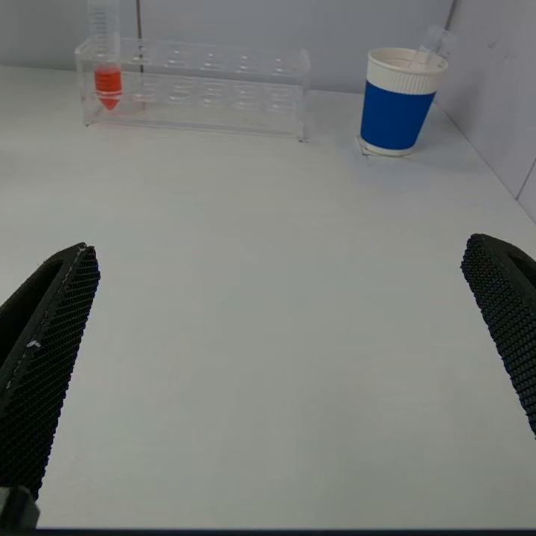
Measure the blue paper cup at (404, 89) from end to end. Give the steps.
True size ≈ 11.0 cm
Opposite edges: (397, 155), (409, 49)
Size in the image = √((409 - 397)² + (155 - 49)²) = 107 px
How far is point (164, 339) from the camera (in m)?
0.287
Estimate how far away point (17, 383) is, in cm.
8.2
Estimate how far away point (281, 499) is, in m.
0.217
